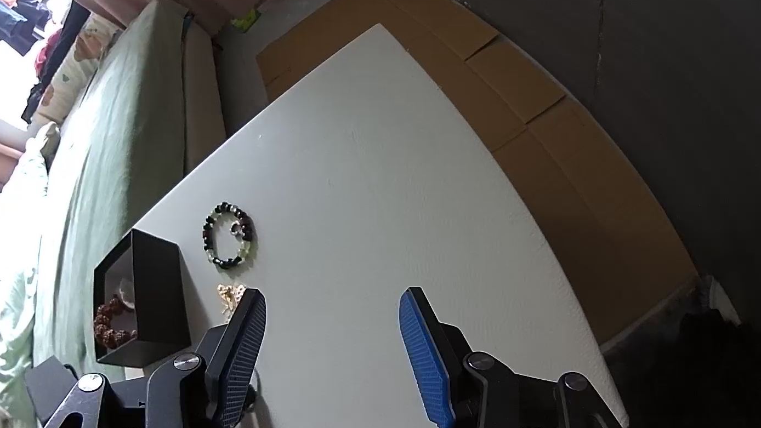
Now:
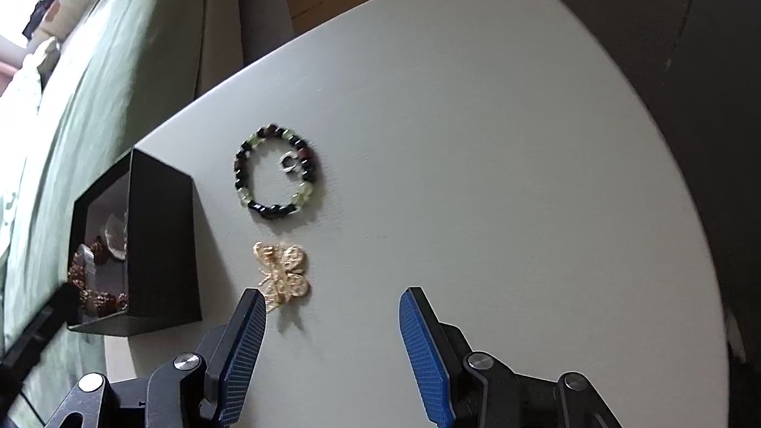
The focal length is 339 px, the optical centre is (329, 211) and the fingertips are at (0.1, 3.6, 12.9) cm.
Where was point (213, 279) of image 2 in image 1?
[197, 316]
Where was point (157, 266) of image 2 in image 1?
[156, 309]
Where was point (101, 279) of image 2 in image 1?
[119, 325]
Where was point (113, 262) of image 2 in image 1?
[126, 312]
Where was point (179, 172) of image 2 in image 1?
[168, 242]
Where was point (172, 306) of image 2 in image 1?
[171, 336]
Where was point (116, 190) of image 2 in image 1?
[124, 260]
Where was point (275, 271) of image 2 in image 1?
[231, 303]
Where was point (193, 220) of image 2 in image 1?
[180, 275]
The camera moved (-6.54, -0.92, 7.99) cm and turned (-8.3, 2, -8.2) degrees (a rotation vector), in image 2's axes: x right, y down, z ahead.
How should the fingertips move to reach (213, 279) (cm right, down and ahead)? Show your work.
Match in image 1: (197, 316)
Lens distortion: too large to triangulate
Depth by eye: about 20.9 cm
Right of the camera: about -7.6 cm
Down from the camera: about 4.4 cm
From the fingertips = (right, down, depth) - fingertips = (-7.6, 4.4, 20.9) - (0.1, 3.6, 12.9) = (-7.7, 0.8, 8.0) cm
Between the fingers? no
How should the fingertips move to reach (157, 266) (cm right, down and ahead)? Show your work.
Match in image 1: (156, 309)
Lens distortion: too large to triangulate
Depth by eye: about 18.8 cm
Right of the camera: about -10.6 cm
Down from the camera: about 3.3 cm
From the fingertips = (right, down, depth) - fingertips = (-10.6, 3.3, 18.8) - (0.1, 3.6, 12.9) = (-10.7, -0.3, 5.9) cm
Between the fingers? no
